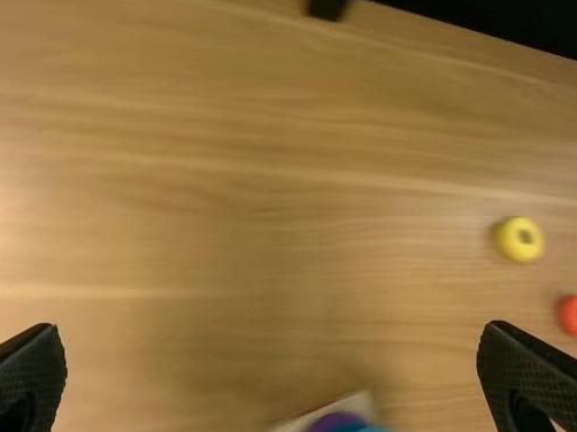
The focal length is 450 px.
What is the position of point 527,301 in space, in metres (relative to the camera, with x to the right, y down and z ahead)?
(0.248, 0.089, 0.482)

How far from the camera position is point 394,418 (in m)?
0.380

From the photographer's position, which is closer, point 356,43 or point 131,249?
point 131,249

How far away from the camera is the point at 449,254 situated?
45.8 centimetres

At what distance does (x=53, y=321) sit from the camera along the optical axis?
0.299m

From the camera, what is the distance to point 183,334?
0.331 meters

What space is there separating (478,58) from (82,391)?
575 millimetres

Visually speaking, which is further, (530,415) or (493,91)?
(493,91)

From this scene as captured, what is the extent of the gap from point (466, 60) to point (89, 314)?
52.0cm

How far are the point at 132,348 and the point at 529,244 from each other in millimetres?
405

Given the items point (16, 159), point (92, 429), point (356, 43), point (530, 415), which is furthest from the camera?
point (356, 43)

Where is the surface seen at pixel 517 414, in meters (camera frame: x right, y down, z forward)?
(0.035, 0.031, 0.072)

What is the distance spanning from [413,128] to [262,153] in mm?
185

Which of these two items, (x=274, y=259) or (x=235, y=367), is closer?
(x=235, y=367)

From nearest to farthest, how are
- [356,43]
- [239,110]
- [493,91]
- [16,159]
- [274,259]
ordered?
[16,159], [274,259], [239,110], [356,43], [493,91]

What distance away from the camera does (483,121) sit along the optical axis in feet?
1.787

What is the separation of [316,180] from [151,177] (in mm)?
151

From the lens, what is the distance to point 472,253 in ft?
1.548

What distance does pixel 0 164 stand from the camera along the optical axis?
0.313 m

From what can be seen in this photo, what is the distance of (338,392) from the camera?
1.205 feet

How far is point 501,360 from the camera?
77mm

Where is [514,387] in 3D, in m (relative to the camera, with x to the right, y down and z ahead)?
(0.035, 0.027, 0.073)

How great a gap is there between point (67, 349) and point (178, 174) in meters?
0.154
